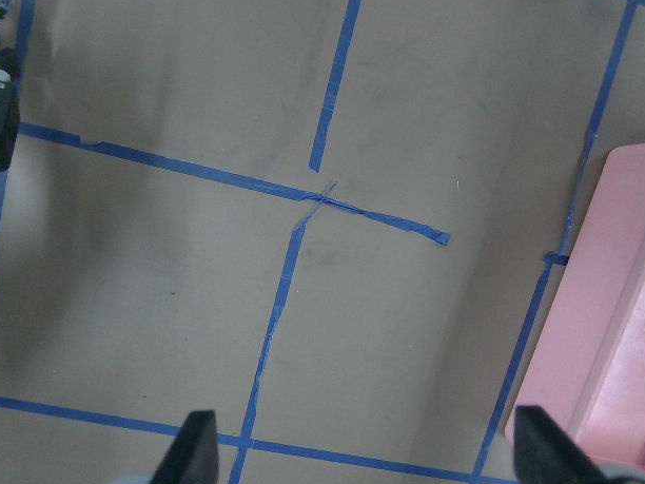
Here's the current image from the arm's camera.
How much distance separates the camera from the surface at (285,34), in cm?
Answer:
Approx. 39.7 cm
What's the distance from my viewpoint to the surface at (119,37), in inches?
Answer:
Approx. 15.1 in
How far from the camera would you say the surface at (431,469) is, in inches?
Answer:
Approx. 18.9 in
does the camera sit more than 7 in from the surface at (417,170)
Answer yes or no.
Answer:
Yes
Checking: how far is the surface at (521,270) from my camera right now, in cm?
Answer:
Approx. 45.6 cm
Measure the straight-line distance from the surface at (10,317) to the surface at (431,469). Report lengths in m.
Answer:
Approx. 0.410 m
